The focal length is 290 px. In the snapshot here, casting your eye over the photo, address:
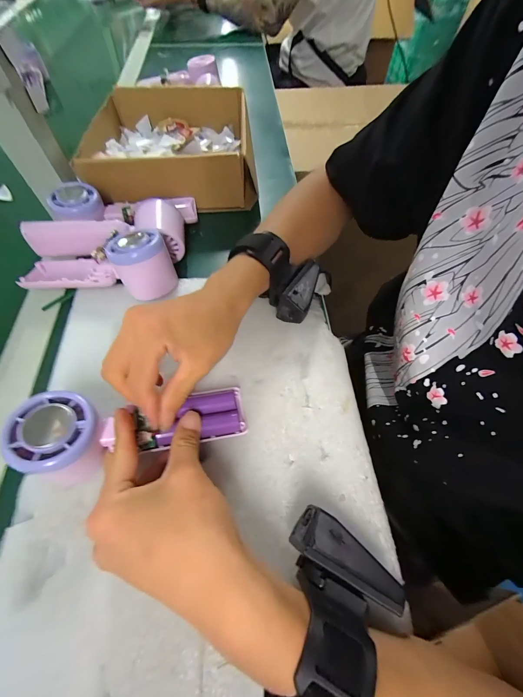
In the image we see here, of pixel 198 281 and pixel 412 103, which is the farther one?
pixel 198 281

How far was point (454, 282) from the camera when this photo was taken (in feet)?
0.719

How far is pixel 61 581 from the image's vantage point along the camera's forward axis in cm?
19.7

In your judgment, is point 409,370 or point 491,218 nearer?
point 491,218

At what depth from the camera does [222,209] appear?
1.327ft

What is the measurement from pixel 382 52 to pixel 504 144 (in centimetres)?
168.0

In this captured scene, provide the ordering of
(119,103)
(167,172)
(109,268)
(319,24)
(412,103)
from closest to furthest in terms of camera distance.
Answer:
1. (412,103)
2. (109,268)
3. (167,172)
4. (119,103)
5. (319,24)

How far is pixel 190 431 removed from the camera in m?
0.215

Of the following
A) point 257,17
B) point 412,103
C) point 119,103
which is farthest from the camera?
point 257,17

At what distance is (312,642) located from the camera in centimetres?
13.8

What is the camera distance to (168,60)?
72.7 centimetres

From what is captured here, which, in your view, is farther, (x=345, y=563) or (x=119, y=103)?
(x=119, y=103)

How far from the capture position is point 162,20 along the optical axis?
0.823 m

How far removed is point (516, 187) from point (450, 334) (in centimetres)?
10.1

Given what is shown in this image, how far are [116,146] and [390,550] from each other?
587mm

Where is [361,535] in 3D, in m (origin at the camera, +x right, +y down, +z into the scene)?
(0.074, 0.138, 0.213)

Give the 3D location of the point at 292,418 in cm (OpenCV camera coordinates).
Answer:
(2.8, 6.2, 25.5)

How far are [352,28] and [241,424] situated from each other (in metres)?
1.276

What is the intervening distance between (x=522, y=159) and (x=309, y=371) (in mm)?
203

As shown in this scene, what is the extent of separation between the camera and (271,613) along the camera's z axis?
13.7cm

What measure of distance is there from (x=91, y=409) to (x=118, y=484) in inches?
2.51

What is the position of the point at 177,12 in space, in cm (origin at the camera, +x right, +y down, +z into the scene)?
(-23.9, -95.1, 81.5)

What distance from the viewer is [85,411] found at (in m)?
0.208
